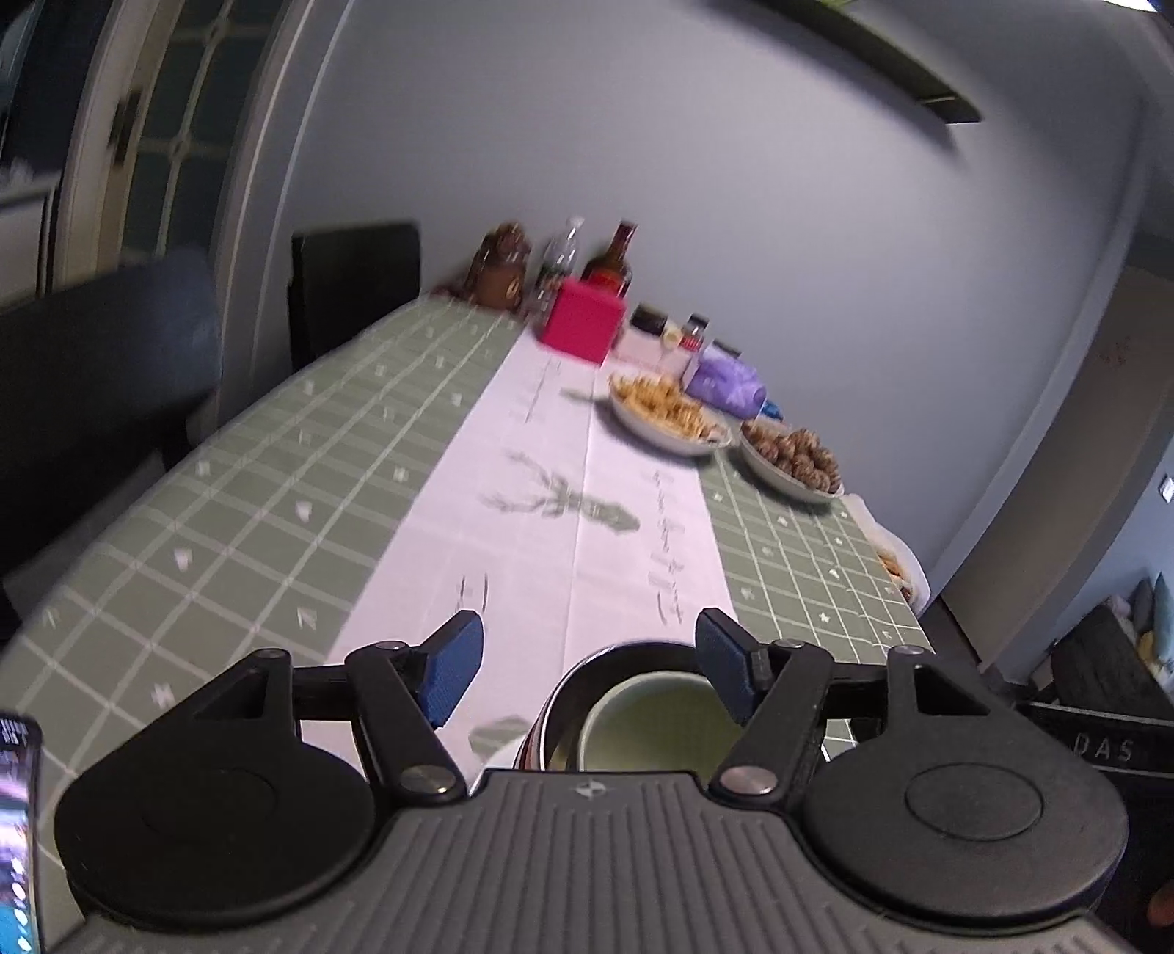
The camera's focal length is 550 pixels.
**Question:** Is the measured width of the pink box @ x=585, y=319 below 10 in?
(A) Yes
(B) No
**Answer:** A

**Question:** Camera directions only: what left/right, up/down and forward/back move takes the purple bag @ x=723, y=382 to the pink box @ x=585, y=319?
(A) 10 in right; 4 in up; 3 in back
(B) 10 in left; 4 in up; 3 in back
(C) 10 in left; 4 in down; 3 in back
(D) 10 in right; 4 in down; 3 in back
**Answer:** B

